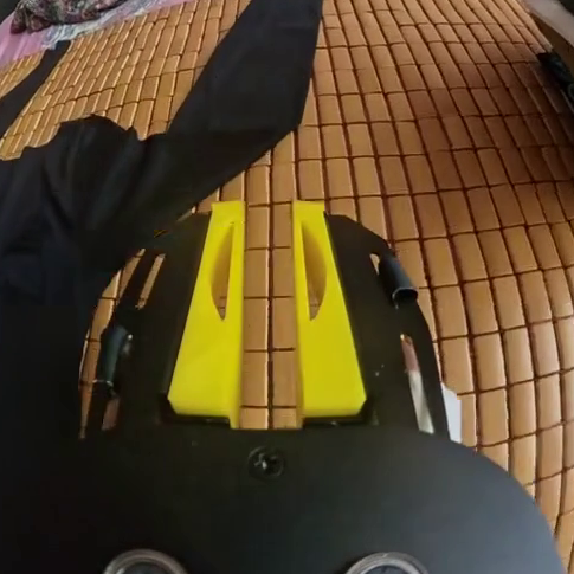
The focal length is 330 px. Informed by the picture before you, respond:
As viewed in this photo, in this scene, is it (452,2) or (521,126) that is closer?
(521,126)

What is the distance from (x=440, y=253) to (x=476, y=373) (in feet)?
0.288

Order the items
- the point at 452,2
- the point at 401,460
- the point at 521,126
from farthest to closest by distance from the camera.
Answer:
the point at 452,2
the point at 521,126
the point at 401,460

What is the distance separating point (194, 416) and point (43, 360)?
270 millimetres

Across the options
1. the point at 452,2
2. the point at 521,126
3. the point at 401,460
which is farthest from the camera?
the point at 452,2

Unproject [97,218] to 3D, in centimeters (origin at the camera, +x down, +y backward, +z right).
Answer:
(-5.6, -26.9, -17.4)

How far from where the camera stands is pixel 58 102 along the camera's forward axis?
0.339 metres

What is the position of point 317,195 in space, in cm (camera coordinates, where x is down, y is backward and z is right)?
(-7.0, -25.2, 2.5)

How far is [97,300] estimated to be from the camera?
0.256m

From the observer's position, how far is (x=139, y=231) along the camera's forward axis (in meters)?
0.263

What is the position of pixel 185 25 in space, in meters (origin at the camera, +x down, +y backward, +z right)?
(-0.345, -0.338, -0.138)

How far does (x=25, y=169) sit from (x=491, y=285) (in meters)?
0.485

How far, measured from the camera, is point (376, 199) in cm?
24.6

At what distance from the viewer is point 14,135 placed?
13.29 inches

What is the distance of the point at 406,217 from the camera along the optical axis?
0.239 metres

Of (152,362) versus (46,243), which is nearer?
(152,362)

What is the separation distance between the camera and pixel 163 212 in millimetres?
264

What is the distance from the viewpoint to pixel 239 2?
0.339m

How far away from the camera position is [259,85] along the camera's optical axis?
287 millimetres

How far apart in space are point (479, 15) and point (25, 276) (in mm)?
602

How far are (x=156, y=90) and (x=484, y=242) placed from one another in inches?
14.35

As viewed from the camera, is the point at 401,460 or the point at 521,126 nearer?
the point at 401,460

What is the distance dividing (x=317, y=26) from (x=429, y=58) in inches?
5.38
